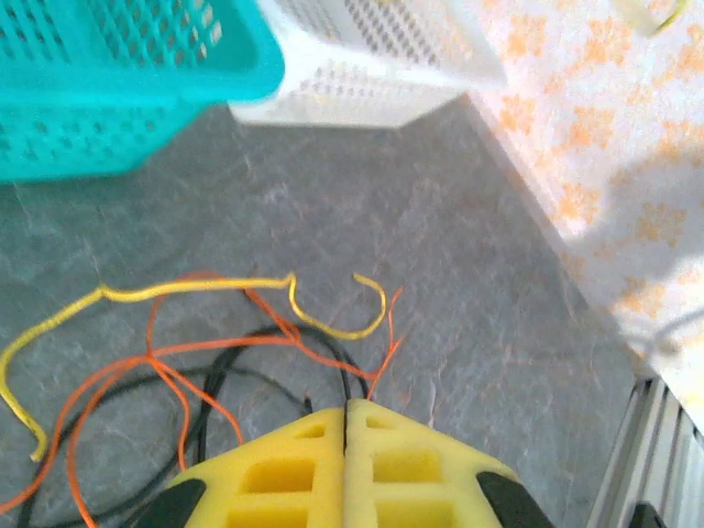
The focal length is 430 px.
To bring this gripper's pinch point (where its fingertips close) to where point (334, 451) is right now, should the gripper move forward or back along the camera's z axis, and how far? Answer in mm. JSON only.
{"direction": "back", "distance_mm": 24}

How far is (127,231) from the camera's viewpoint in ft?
0.747

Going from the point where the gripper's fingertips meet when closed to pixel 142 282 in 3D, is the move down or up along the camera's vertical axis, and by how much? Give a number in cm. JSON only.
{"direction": "up", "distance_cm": 2.6}

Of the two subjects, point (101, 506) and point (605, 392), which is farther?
point (605, 392)

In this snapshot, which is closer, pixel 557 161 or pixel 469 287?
pixel 469 287

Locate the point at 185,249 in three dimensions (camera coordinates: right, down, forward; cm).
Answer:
(-9.1, -0.9, 24.3)

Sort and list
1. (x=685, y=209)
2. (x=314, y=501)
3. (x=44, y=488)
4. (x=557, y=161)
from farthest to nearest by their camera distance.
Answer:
1. (x=557, y=161)
2. (x=685, y=209)
3. (x=44, y=488)
4. (x=314, y=501)

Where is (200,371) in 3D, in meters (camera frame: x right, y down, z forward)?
(-0.073, 0.053, 0.217)

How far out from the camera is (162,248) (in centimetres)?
23.5

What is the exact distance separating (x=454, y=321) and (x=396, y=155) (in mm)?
168

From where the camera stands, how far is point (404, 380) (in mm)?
295

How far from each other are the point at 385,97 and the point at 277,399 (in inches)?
9.07

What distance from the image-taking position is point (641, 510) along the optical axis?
39.0 centimetres

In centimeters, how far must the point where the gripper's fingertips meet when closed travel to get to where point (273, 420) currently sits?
14.9

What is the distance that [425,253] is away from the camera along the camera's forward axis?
37.3 centimetres

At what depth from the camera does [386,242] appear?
0.349 meters

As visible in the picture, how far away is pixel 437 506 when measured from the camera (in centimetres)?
5.8

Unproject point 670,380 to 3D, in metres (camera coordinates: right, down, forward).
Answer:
(0.414, 0.147, 0.547)

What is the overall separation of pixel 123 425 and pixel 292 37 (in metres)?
0.196

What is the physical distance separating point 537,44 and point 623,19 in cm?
9.2

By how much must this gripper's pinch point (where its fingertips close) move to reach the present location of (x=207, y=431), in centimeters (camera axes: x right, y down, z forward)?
(-6.8, 4.6, 11.4)

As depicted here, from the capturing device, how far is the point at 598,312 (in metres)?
0.581

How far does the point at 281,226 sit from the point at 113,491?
0.174 m

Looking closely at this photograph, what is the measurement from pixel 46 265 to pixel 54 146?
5.6cm

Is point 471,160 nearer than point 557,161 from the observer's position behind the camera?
Yes

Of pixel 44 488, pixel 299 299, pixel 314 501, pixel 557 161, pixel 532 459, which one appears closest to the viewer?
pixel 314 501

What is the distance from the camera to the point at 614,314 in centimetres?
56.9
